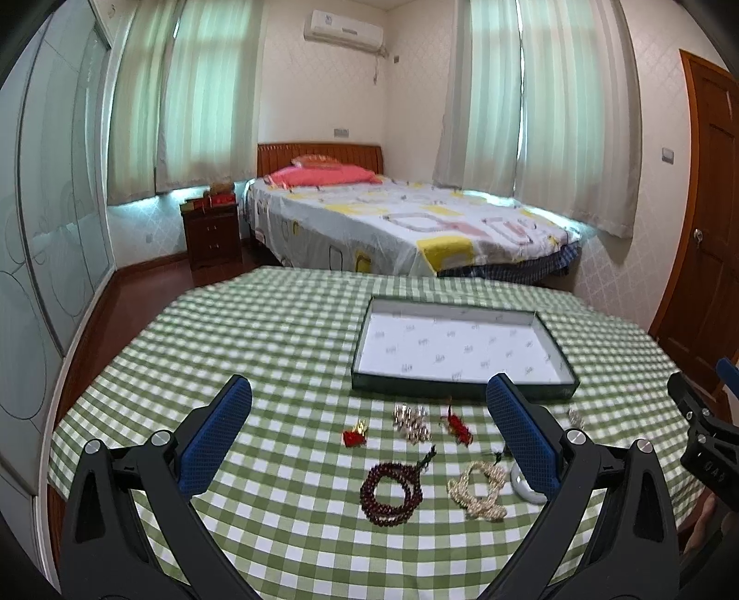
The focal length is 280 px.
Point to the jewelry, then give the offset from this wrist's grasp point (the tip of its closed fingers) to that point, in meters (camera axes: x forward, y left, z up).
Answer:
(391, 495), offset (0.099, -0.022, -0.159)

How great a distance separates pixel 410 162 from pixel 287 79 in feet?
4.940

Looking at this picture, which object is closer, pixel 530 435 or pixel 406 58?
pixel 530 435

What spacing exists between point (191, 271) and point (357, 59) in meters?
2.690

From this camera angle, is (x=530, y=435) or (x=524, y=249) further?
(x=524, y=249)

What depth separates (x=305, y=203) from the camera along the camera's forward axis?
1291 mm

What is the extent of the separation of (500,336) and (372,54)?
10.876ft

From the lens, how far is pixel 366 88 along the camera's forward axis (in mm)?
2482

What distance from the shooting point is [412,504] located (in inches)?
8.53

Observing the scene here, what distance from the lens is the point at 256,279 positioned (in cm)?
70.1

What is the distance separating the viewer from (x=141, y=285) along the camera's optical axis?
5.537 ft

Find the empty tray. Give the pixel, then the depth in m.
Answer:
(462,348), 0.450 m

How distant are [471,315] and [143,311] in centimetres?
186.4

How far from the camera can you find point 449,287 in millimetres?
691

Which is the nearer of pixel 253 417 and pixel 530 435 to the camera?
pixel 530 435

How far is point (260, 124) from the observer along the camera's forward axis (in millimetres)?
2109

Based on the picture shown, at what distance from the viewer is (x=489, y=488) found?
22.8 centimetres

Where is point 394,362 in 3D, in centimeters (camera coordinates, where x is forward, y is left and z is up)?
(41.4, -3.6, -9.6)

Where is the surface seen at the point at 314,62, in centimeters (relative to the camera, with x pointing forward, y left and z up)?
(205.7, 55.2, 233.6)
